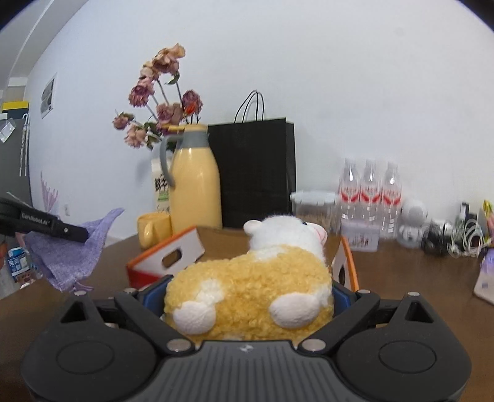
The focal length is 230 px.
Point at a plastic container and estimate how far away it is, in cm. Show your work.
Position in the image: (314, 207)
Endpoints: (292, 211), (337, 211)
Size in the image = 337 - 292 = 45 px
True size ≈ 11.7 cm
Depth = focal length × true size / size in the image = 230 × 11.7 / 45 = 59.8 cm
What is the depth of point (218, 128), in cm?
63.5
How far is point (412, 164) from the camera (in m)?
0.533
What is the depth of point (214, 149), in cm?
65.5
